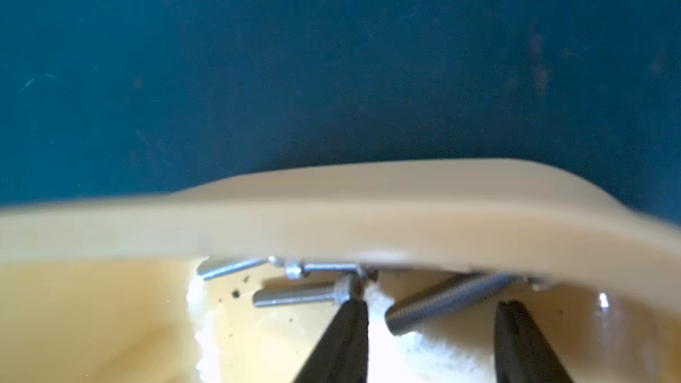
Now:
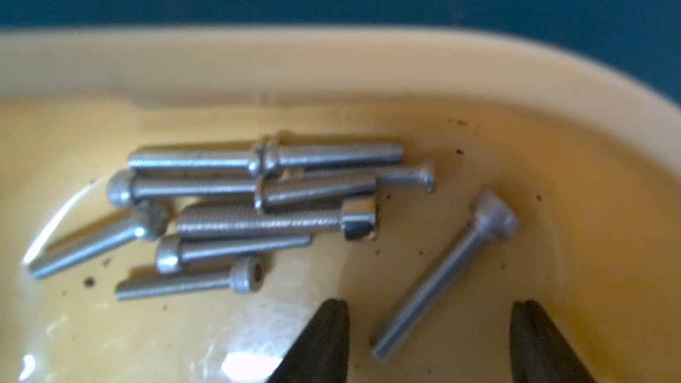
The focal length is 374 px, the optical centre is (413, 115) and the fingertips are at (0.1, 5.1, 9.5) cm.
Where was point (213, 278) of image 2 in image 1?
[322, 291]
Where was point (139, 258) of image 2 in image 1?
[269, 273]
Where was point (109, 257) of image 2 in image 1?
[247, 274]
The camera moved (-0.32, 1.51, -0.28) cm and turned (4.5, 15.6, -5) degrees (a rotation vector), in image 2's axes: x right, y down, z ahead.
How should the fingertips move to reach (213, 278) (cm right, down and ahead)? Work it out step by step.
Same point in image 1: (322, 291)
Lens distortion: small
Without the rotation = (322, 291) rotated by (-4.5, -15.6, 5) degrees = (176, 338)
Parallax in y = 338 - 278 = 60 px
Pixels from centre = 338 - 115 = 223 px
Depth = (focal length * move down - pixels from centre * move ahead) / parallax = (374 * 1.51 - 223 * (-0.28)) / 60 = (564.74 - (-62.44)) / 60 = 627.18 / 60 = 10.5 cm
Right of the camera: about -5.7 cm
Down from the camera: about 4.2 cm
From the fingertips = (right, down, depth) - fingertips = (-5.7, 4.2, 10.5) - (0.1, 5.1, 9.5) = (-5.8, -0.9, 1.0) cm
If I closed now, would that point be between the fingertips? no
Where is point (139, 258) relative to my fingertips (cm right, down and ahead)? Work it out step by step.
Same point in image 1: (269, 273)
Lens distortion: small
Without the rotation = (269, 273) rotated by (-4.5, -15.6, 5) degrees = (106, 319)
Parallax in y = 319 - 258 = 61 px
Pixels from centre = 319 - 115 = 204 px
Depth = (focal length * move down - pixels from centre * move ahead) / parallax = (374 * 1.51 - 204 * (-0.28)) / 61 = (564.74 - (-57.12)) / 61 = 621.86 / 61 = 10.2 cm
Right of the camera: about -7.5 cm
Down from the camera: about 3.6 cm
From the fingertips = (right, down, depth) - fingertips = (-7.5, 3.6, 10.2) - (0.1, 5.1, 9.5) = (-7.6, -1.5, 0.7) cm
If I closed now, would that point be between the fingertips? no
